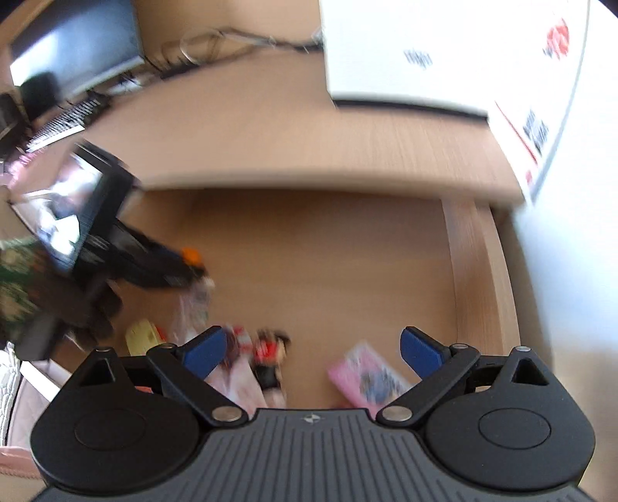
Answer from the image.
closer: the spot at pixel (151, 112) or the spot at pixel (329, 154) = spot at pixel (329, 154)
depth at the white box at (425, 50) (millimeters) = 239
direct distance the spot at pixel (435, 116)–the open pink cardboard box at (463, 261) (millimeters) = Open pink cardboard box not found.
